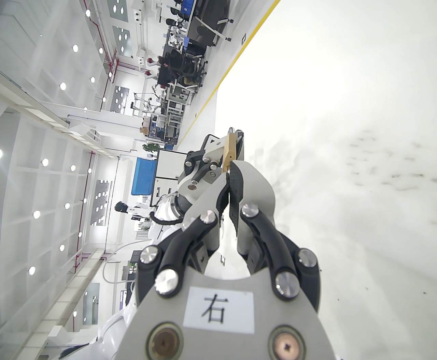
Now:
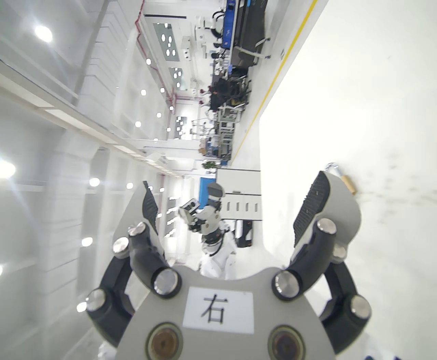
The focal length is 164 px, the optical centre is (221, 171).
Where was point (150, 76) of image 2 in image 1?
[87, 31]
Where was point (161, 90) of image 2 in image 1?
[100, 50]
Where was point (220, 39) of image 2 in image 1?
[178, 5]
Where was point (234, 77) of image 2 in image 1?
[189, 54]
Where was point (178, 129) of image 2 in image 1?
[117, 101]
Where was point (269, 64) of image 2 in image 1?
[228, 48]
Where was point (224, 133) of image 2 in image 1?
[172, 114]
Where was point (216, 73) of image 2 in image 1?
[170, 44]
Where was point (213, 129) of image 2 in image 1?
[159, 107]
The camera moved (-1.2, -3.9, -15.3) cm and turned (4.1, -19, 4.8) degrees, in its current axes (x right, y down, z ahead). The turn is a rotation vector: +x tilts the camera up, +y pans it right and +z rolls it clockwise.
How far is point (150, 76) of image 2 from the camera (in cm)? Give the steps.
Match in image 1: (87, 31)
Lens distortion: too large to triangulate
Estimated depth ≈ 488.8 cm
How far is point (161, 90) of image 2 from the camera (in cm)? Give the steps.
Match in image 1: (100, 50)
Lens distortion: too large to triangulate
Estimated depth ≈ 569.7 cm
